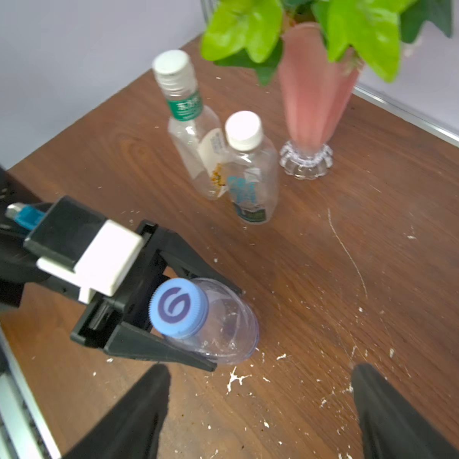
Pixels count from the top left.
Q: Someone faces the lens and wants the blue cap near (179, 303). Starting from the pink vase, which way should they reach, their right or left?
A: right
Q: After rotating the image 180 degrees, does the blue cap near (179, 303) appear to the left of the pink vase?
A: no
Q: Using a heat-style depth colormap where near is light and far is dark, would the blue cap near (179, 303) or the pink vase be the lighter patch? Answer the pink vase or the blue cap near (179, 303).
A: the blue cap
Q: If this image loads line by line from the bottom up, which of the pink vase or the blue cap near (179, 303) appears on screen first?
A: the blue cap
